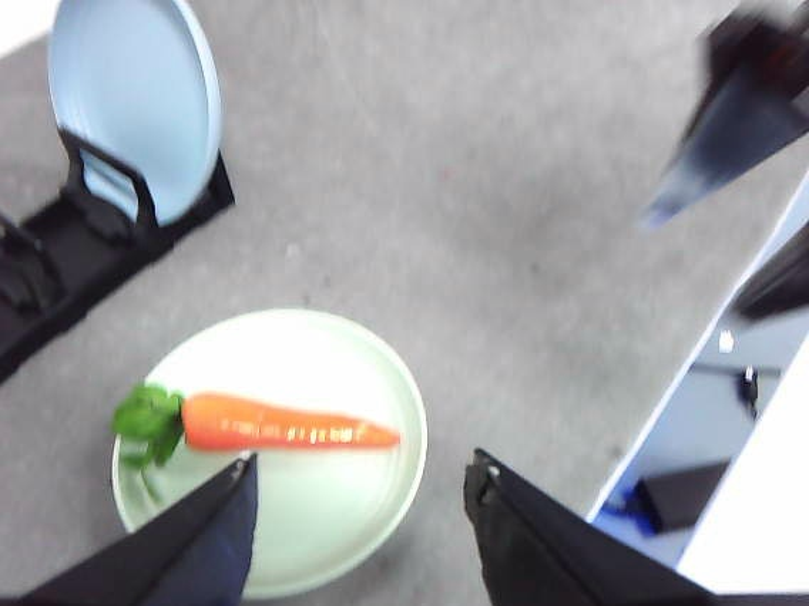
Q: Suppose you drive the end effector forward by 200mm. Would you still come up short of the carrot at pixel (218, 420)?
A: Yes
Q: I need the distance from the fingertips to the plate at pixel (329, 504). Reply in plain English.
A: 290mm.
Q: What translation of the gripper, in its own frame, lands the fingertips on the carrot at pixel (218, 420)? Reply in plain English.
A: You'd move 96mm to the left, 126mm down and 266mm forward.
